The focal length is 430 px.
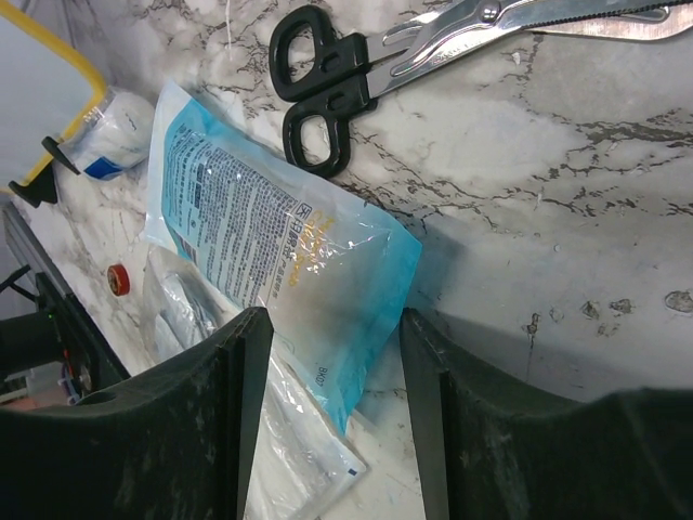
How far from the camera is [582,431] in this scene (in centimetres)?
3.8

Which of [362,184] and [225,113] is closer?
[362,184]

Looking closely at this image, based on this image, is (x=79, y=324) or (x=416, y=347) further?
(x=79, y=324)

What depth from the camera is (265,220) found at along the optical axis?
168mm

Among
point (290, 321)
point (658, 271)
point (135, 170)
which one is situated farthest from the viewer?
point (135, 170)

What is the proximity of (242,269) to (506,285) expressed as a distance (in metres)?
0.11

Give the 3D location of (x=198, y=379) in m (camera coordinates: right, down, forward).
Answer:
(-0.030, 0.023, 0.085)

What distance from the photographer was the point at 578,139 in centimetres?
10.5

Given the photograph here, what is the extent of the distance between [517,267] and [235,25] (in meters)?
0.16

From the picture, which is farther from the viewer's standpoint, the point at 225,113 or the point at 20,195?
the point at 20,195

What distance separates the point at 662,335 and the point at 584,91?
0.06 meters

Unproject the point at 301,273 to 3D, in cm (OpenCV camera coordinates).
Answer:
(-1.8, 0.4, 16.1)

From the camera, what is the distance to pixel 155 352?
1.038ft

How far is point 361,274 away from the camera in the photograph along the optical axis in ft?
0.47

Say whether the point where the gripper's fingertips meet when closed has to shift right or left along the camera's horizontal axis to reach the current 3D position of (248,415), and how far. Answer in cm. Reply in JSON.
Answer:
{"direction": "left", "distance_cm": 2.2}

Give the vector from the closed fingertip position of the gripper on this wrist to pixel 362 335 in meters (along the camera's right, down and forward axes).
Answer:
(0.010, 0.006, 0.003)

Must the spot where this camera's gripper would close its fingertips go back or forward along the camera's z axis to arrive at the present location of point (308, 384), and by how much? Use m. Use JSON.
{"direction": "forward", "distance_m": 0.032}

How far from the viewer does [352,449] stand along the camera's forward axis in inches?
7.38

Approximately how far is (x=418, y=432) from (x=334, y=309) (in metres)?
0.06

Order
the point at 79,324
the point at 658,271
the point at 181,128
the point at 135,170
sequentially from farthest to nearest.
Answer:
the point at 79,324 → the point at 135,170 → the point at 181,128 → the point at 658,271

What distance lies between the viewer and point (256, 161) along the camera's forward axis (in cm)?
17.6

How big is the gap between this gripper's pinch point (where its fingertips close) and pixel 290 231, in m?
0.04

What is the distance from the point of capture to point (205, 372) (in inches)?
3.49

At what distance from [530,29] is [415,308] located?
8.9 cm

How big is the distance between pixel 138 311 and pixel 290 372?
0.19 m

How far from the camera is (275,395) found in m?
0.21

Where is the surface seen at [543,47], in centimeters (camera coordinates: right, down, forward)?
(4.9, -5.5, 10.6)
